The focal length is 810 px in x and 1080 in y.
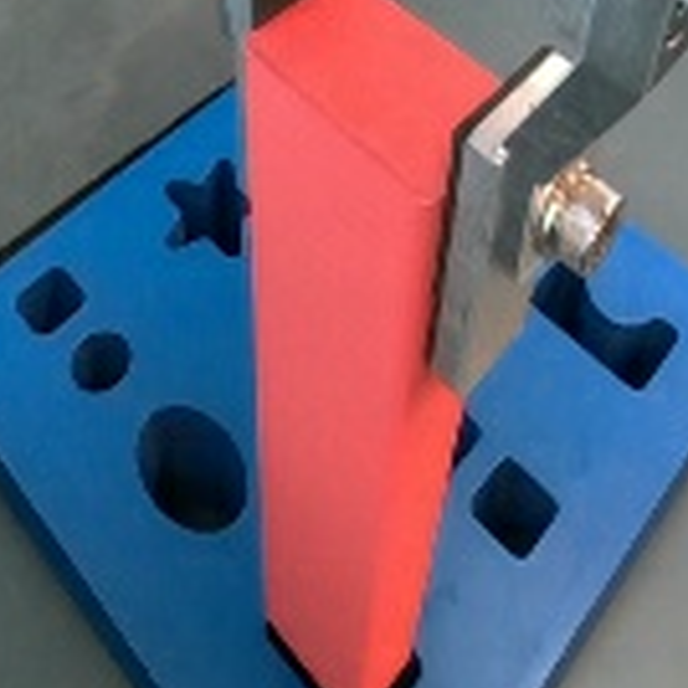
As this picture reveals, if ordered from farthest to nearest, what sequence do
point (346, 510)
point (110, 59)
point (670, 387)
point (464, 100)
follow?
point (110, 59)
point (670, 387)
point (346, 510)
point (464, 100)

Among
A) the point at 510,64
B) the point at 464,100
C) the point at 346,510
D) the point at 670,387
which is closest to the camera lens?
the point at 464,100

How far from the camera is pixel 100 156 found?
0.408 m

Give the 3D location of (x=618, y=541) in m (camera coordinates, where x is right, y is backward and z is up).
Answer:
(0.089, -0.261, -0.048)

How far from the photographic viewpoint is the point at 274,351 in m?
0.166

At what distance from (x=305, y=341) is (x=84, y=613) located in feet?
0.587

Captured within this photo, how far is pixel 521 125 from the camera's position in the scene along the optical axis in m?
0.110

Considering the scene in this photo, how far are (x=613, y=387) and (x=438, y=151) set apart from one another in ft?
0.634

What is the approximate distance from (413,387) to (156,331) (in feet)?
0.593

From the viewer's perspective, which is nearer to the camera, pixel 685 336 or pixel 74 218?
pixel 685 336

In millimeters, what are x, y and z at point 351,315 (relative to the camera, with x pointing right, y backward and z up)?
(1, -140, 3)

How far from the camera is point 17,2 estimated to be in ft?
1.267

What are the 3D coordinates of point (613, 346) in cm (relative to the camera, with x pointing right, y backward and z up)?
(10.5, -31.6, -0.1)

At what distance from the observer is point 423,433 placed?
15.5 cm

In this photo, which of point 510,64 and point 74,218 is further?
point 510,64

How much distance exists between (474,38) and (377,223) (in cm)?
38.6

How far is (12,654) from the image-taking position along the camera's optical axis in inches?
11.34

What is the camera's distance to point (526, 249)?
121 mm

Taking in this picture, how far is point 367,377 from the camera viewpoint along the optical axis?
0.473 feet

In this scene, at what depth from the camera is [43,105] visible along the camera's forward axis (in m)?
0.393

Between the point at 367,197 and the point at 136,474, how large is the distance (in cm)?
17.1

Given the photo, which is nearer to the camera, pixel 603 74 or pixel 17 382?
pixel 603 74
